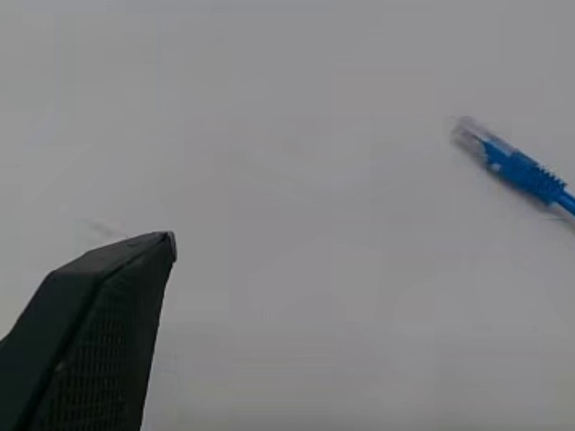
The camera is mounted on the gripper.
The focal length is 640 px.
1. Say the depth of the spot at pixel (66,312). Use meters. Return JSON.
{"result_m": 0.071}
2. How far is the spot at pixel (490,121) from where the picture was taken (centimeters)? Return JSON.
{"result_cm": 23.3}
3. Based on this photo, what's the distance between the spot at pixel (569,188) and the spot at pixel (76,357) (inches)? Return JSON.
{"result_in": 7.8}
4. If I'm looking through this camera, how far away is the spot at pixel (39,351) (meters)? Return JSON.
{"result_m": 0.066}
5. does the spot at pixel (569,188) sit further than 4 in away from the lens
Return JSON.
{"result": true}
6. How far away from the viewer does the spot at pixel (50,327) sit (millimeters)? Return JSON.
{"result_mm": 70}
